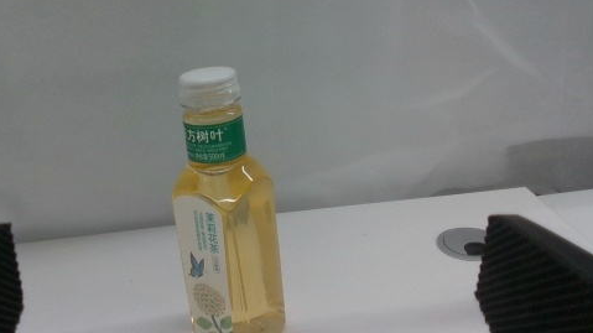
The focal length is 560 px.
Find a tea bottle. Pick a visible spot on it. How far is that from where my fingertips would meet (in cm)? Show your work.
Where the fingertips would meet: at (257, 263), depth ≈ 11.9 cm
Tea bottle: at (222, 245), depth ≈ 36.0 cm
Forward = object depth − fingertip depth = 36.0 − 11.9 = 24.1 cm
Right of the fingertips ≈ -0.8 cm
Down from the fingertips ≈ 5.3 cm
Total distance = √(forward² + right² + down²) = √(24.1² + (-0.8)² + 5.3²) = 24.7 cm
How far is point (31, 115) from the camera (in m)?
0.583
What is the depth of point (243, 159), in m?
0.368
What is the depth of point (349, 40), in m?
0.573
